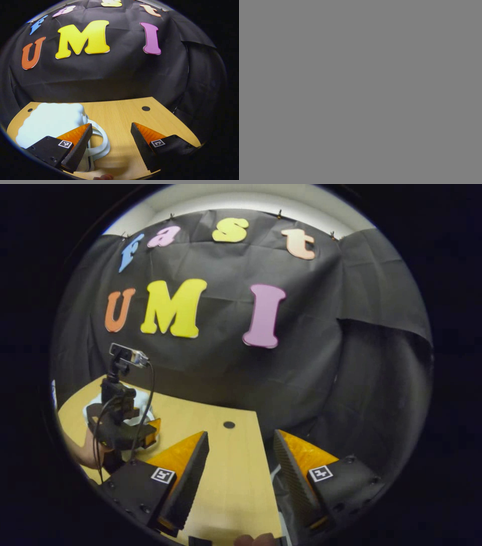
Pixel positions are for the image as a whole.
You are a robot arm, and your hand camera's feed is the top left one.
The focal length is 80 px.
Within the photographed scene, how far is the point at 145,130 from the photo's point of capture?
0.105m

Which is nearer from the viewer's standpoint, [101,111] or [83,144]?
[83,144]

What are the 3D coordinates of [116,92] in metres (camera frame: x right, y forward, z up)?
(-0.016, 0.489, -0.022)

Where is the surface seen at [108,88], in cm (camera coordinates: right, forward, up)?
(-6.4, 46.4, 0.8)

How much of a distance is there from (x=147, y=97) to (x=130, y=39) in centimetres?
45.6

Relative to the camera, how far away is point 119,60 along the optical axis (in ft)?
1.335

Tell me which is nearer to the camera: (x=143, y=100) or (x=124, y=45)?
(x=124, y=45)

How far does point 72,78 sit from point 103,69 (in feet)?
0.624

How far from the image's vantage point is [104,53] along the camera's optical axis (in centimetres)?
37.8

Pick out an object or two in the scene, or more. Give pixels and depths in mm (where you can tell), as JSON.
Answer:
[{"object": "white suitcase", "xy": [51, 122]}, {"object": "light wooden worktop", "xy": [123, 112], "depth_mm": 416}]

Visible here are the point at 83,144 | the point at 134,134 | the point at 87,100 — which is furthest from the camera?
the point at 87,100

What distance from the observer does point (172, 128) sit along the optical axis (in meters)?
0.282

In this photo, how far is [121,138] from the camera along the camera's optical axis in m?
0.257

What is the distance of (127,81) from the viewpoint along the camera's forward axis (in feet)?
1.537

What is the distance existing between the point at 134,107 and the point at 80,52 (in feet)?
1.567

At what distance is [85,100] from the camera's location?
46.9 centimetres

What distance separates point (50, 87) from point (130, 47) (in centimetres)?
58.3

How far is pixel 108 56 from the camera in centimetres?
38.8
